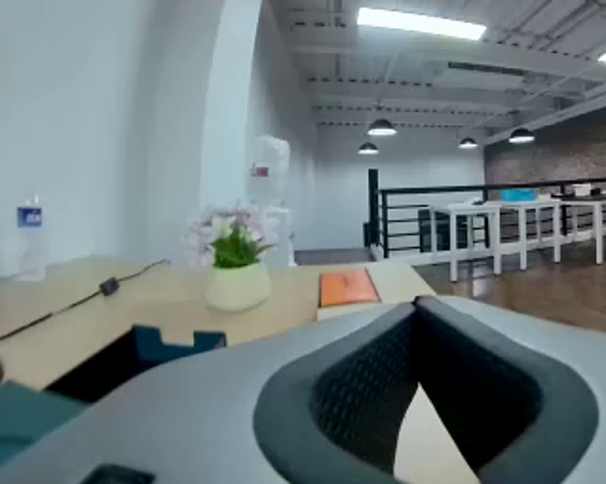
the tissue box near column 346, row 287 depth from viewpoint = 435 millimeters
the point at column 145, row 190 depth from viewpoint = 1164 millimeters
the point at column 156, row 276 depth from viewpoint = 754 millimeters
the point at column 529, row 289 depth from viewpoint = 2048 millimeters
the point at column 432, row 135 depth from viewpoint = 4127 millimeters
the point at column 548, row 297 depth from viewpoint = 1828 millimeters
